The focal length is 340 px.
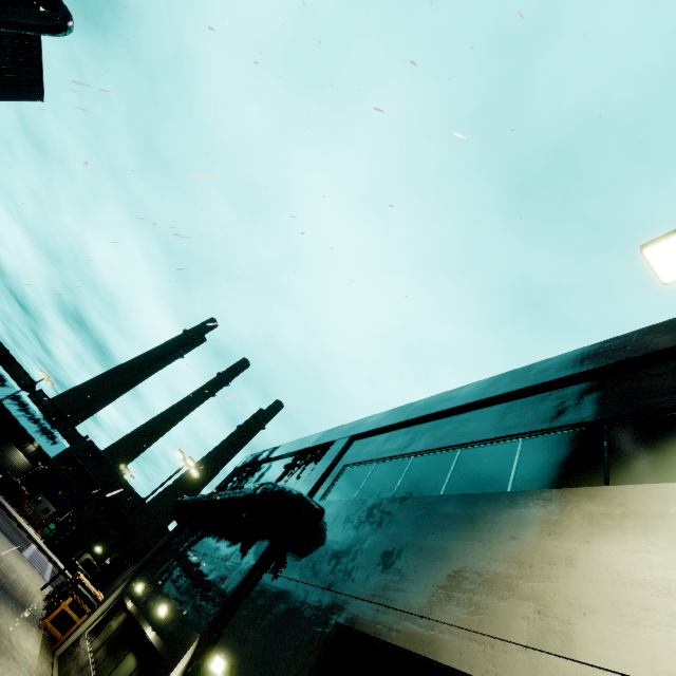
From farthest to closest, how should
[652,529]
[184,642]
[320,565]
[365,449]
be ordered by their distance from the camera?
[365,449], [184,642], [320,565], [652,529]

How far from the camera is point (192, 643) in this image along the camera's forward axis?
7.76 m

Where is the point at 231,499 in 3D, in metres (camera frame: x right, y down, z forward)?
(-3.71, 5.64, 11.83)

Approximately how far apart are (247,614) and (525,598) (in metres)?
6.40

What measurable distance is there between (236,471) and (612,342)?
1933 centimetres

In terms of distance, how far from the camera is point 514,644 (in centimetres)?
390

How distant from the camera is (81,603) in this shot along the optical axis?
54.0 ft

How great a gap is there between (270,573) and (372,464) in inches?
152

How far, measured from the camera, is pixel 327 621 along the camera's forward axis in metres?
6.00

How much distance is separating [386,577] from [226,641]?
4293 mm

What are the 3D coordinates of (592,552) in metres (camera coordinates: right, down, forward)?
(3.14, 2.66, 4.18)

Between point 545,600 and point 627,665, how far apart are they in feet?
3.05

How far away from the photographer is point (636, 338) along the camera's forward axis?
6641mm

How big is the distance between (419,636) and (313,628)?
93.1 inches

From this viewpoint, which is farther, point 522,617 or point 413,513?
point 413,513

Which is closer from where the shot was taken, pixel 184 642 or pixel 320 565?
pixel 320 565

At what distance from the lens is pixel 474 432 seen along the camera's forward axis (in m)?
7.97

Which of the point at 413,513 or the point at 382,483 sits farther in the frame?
the point at 382,483

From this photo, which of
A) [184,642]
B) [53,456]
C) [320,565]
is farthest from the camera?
[53,456]

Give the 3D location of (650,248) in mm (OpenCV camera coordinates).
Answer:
(4808, -1375, 5207)

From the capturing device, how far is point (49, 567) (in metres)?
30.1

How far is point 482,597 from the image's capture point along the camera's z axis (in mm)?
4598

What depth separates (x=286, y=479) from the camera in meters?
13.8
